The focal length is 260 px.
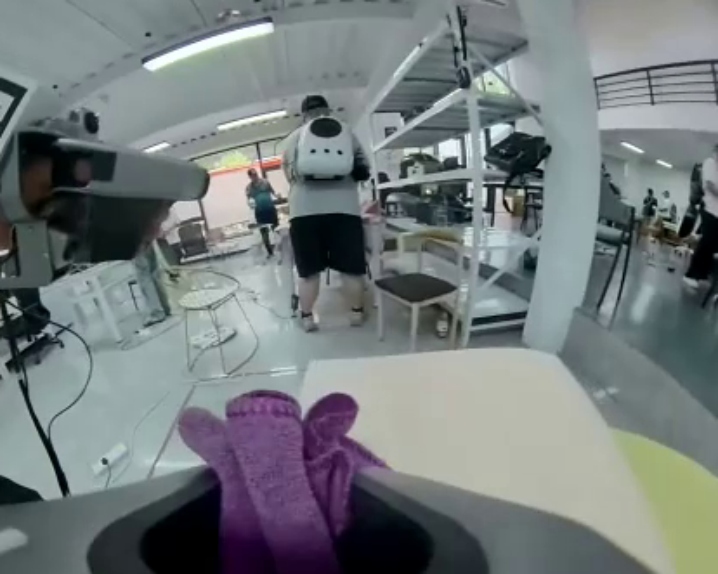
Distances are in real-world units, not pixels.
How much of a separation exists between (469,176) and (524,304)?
997 mm

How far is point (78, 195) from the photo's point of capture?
0.361 ft

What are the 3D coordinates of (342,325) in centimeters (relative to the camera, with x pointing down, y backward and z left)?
(29.7, -205.1, 12.4)

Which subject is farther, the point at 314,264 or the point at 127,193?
the point at 314,264

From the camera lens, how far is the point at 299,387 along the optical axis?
4.455 feet

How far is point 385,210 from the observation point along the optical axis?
124.80 inches

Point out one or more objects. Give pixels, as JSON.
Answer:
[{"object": "cloth", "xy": [281, 515]}, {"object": "board", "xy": [479, 430]}]

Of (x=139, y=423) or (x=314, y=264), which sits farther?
(x=314, y=264)

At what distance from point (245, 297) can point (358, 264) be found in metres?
1.608

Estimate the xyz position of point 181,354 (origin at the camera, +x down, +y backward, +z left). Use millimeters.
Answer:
(506, -1694, 1390)

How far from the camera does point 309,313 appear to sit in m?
1.985

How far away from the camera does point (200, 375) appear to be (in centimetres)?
144.0

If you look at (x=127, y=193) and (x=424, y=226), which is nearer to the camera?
(x=127, y=193)

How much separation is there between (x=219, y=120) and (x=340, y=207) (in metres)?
3.806

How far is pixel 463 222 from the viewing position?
2.300 meters

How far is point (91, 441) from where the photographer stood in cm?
80.7

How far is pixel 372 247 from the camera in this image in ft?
7.264

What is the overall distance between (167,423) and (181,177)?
149.3cm
